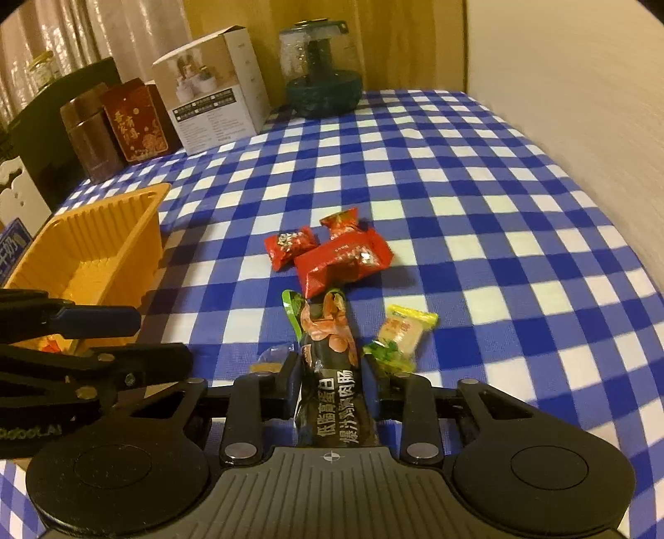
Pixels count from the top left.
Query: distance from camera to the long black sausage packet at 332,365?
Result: 0.134 m
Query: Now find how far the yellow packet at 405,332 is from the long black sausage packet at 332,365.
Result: 0.063 m
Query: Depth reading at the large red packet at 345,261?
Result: 0.196 m
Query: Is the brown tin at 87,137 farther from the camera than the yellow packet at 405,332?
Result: yes
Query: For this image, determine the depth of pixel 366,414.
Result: 0.122 m
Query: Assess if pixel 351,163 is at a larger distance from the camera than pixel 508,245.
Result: yes
